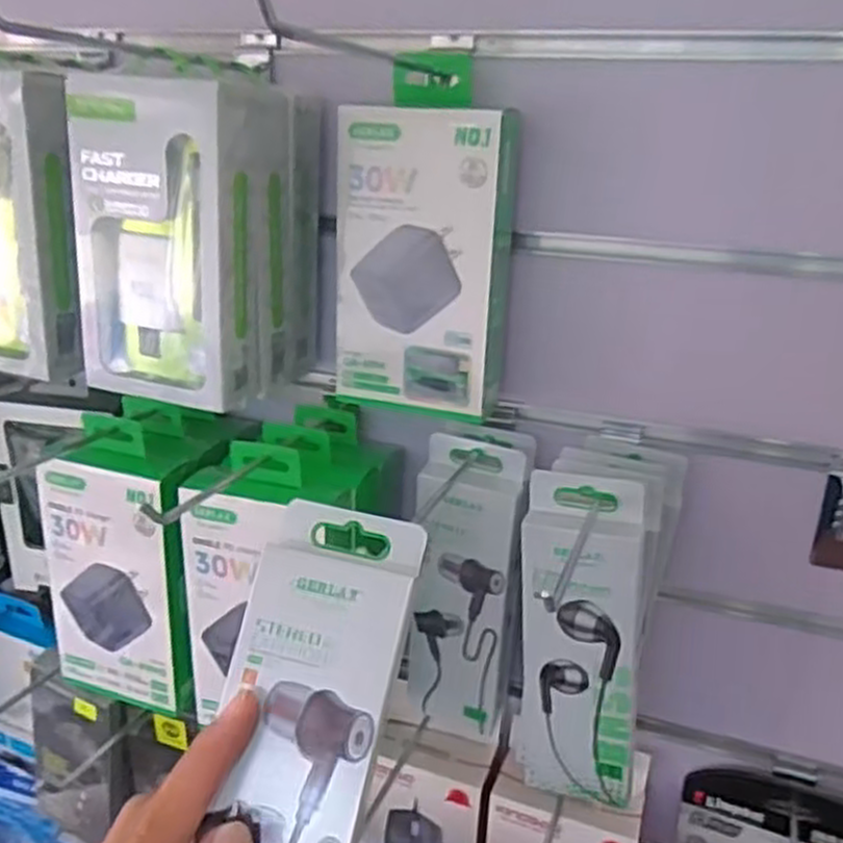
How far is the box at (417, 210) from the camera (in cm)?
45.1
